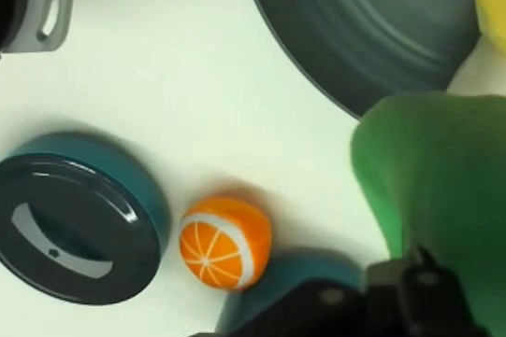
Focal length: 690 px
width of the cut orange at pixel (224, 240) ... 5.3cm
closer to viewer the small pan at pixel (57, 238) vs the green fruit at pixel (464, 190) ... the green fruit
